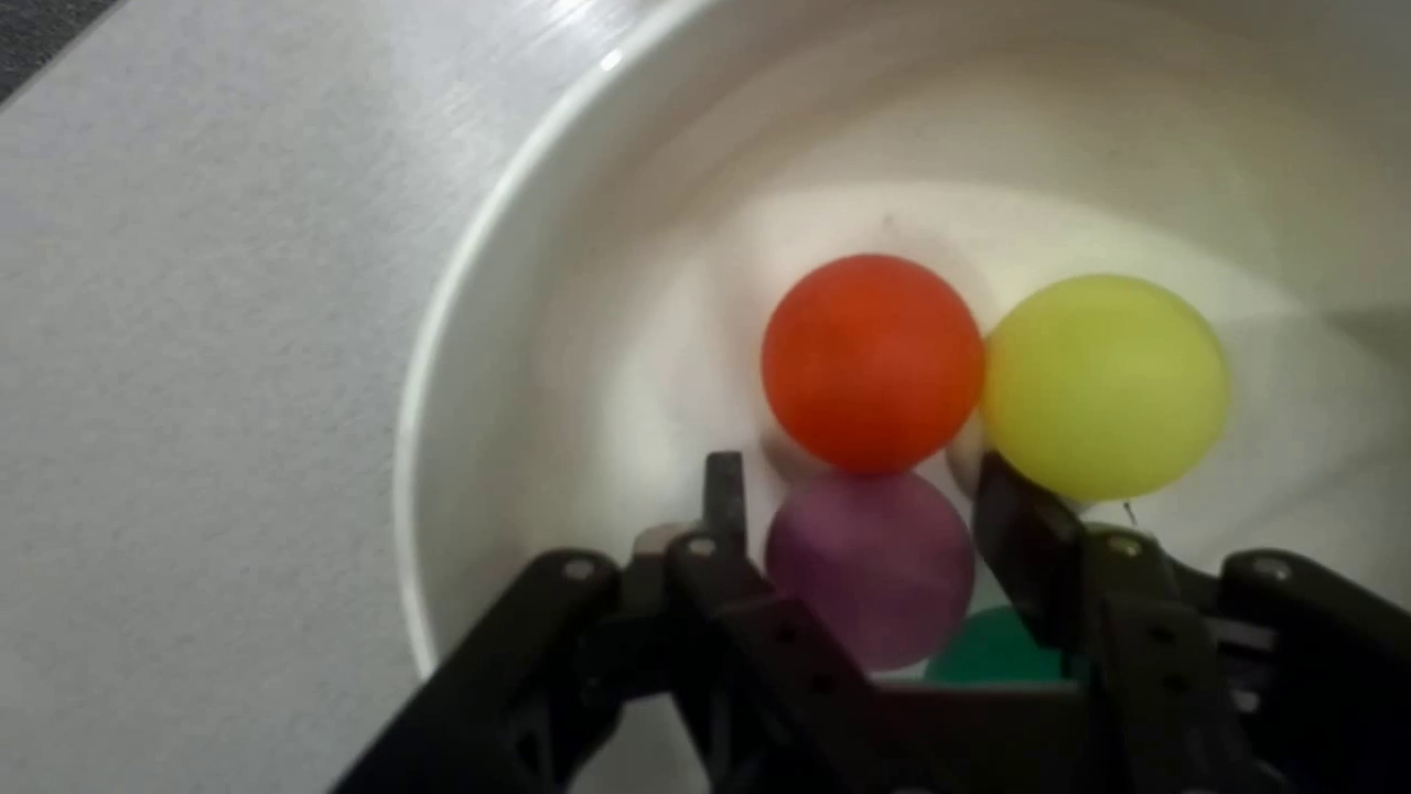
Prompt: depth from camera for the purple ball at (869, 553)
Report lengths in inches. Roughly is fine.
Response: The purple ball at (869, 553) sits about 6 in away.

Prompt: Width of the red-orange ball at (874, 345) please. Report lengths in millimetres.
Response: It's about 41 mm across.

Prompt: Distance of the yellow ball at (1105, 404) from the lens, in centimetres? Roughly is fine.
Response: Estimated at 14 cm.

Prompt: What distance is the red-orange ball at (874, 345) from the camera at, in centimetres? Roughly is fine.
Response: 15 cm.

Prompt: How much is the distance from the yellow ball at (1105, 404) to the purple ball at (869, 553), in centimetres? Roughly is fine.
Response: Around 5 cm, point to point.

